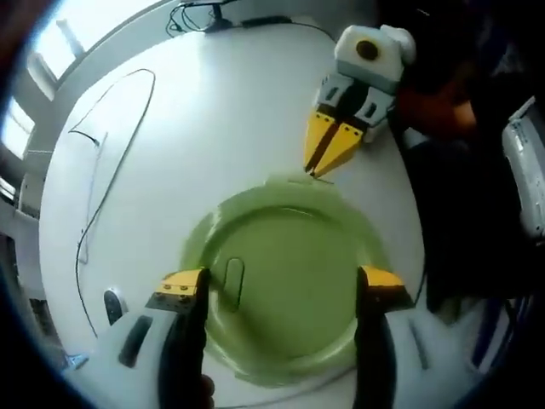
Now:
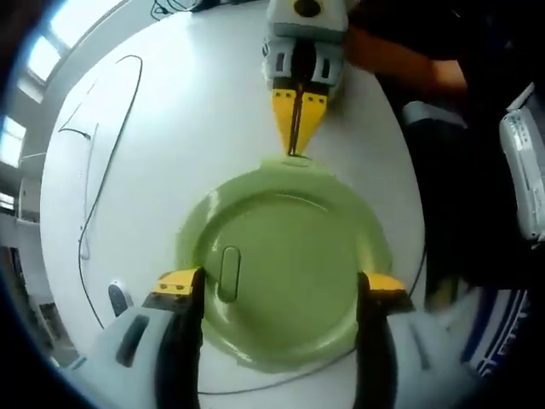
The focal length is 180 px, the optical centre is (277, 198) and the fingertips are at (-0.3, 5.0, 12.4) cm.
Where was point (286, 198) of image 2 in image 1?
[292, 213]
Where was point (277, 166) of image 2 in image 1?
[282, 182]
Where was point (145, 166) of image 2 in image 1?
[152, 178]
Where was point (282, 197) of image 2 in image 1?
[288, 211]
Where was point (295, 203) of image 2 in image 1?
[301, 217]
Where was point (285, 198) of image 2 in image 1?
[292, 213]
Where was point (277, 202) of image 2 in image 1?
[283, 216]
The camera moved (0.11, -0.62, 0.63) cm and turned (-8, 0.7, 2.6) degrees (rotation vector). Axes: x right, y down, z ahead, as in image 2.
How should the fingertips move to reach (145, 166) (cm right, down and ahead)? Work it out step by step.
Same point in image 1: (152, 178)
Lens distortion: too large to triangulate
Estimated depth: about 20.7 cm
Right of the camera: about -19.2 cm
Down from the camera: about -4.6 cm
From the fingertips = (right, down, depth) - fingertips = (-19.2, -4.6, 20.7) - (-0.3, 5.0, 12.4) = (-18.9, -9.6, 8.3) cm
Between the fingers? no
